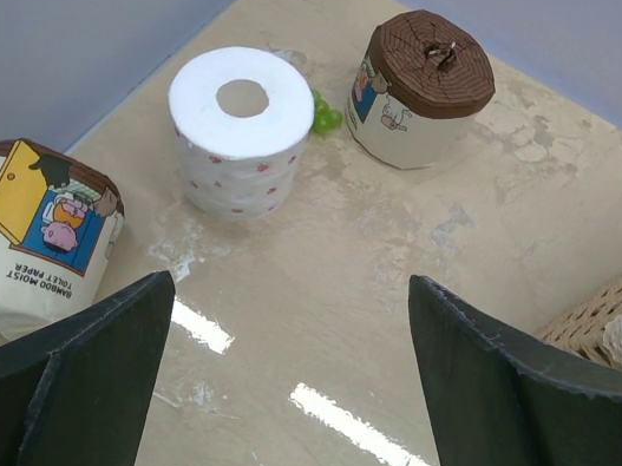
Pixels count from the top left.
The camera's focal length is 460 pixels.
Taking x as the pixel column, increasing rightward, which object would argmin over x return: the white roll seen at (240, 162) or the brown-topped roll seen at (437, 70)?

The white roll

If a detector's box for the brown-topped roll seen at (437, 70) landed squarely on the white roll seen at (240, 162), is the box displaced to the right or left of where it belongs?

Left

